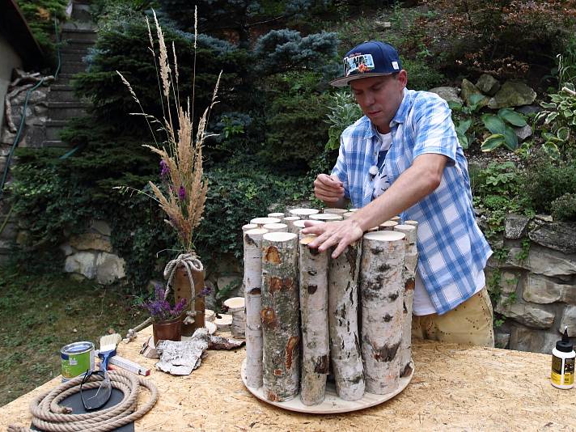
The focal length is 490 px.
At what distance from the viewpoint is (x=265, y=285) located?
5.56 ft

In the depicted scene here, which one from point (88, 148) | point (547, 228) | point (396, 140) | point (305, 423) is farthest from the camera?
point (88, 148)

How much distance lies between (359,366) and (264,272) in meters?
0.48

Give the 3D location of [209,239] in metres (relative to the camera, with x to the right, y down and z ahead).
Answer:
(-0.76, 0.22, 4.71)

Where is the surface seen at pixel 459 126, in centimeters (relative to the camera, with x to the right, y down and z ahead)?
(176, -92, 496)

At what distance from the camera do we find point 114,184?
5158 millimetres

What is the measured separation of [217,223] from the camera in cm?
477

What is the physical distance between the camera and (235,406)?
173 centimetres

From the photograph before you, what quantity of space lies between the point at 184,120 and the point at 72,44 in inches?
304

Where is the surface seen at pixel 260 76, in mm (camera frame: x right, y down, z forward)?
(-332, -1713, 5993)

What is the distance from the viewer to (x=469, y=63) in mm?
5643

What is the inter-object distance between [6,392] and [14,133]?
4.41 meters

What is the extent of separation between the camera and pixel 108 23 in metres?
7.46

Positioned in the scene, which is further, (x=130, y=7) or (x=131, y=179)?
(x=130, y=7)

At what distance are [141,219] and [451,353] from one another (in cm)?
390

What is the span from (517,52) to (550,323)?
336 cm

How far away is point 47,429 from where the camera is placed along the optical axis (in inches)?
62.3

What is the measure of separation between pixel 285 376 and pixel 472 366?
792mm

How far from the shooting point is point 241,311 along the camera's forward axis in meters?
2.34

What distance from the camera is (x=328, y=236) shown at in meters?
1.62

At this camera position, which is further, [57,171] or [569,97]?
[57,171]

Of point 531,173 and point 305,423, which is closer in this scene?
point 305,423

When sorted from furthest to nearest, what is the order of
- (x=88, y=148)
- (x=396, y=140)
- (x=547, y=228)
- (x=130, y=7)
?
1. (x=130, y=7)
2. (x=88, y=148)
3. (x=547, y=228)
4. (x=396, y=140)
